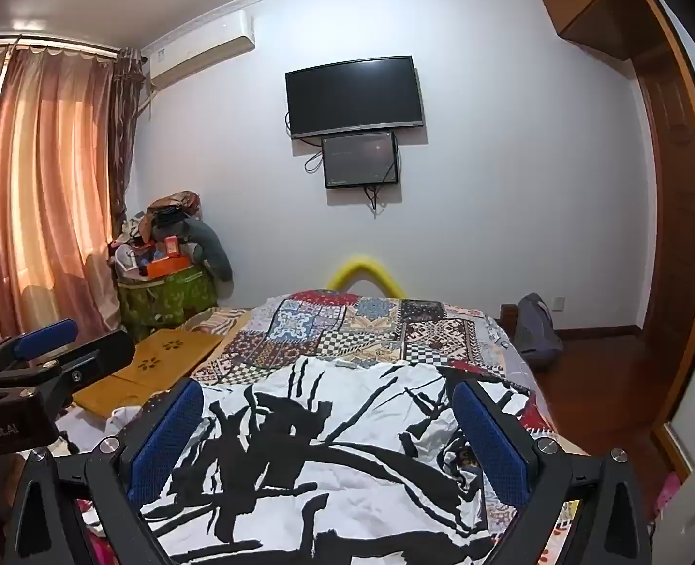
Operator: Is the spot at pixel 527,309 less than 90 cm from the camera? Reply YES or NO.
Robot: NO
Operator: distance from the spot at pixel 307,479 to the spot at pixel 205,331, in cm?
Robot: 95.2 cm
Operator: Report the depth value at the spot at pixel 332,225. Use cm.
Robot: 171.1 cm
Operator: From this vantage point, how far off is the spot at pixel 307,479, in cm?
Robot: 27.8 cm
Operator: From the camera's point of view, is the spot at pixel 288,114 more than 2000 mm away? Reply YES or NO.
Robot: NO
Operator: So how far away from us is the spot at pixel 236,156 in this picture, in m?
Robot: 1.691 m
